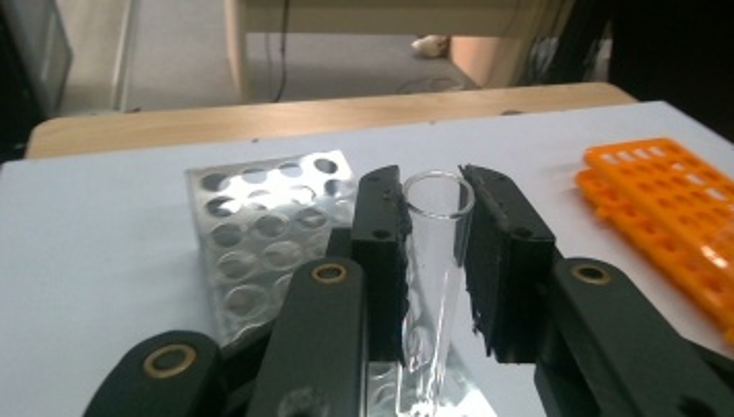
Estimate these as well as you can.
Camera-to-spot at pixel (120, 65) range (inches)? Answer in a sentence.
The camera is 73.7 in from the spot at pixel (120, 65).

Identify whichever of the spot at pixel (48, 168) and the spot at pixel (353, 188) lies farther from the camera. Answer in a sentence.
The spot at pixel (48, 168) is more distant.

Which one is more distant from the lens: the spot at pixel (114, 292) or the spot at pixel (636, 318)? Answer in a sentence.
The more distant is the spot at pixel (114, 292).

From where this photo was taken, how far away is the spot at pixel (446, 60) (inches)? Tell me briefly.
88.9 in.

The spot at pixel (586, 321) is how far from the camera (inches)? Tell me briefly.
Looks like 2.4 in.

